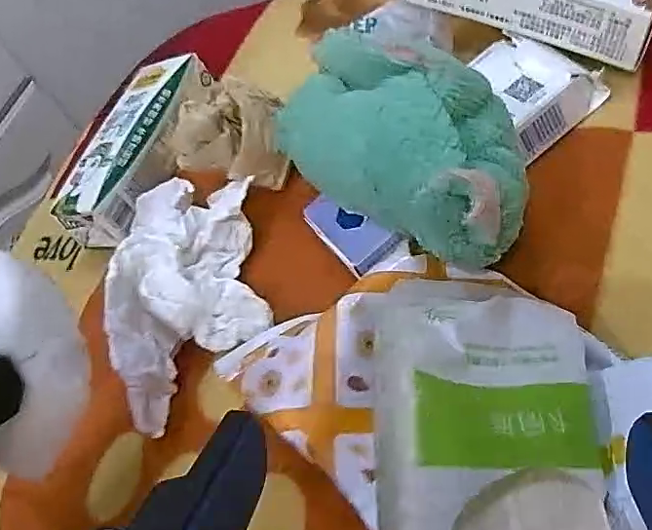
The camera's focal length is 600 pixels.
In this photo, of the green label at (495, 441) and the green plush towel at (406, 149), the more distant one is the green plush towel.
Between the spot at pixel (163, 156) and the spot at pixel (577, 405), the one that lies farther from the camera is the spot at pixel (163, 156).
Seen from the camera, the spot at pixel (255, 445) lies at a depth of 0.11 metres.
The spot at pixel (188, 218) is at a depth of 0.26 metres.
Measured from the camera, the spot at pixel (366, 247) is 0.20 metres away.
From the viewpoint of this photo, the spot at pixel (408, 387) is 0.13 metres away.
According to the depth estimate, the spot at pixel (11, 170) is 0.68 metres from the camera.
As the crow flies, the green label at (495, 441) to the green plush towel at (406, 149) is 0.08 metres.
